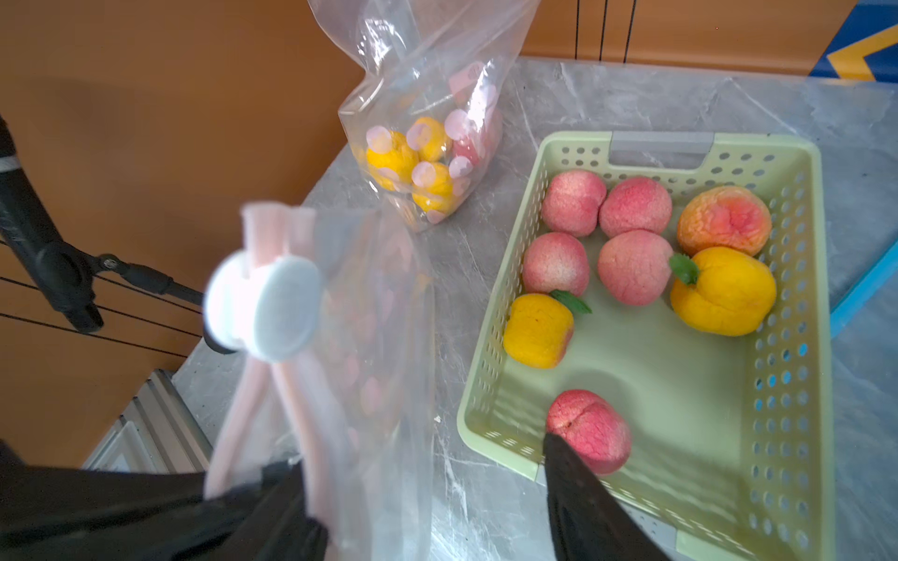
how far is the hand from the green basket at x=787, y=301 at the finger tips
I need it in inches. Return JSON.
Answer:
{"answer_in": 11.4}
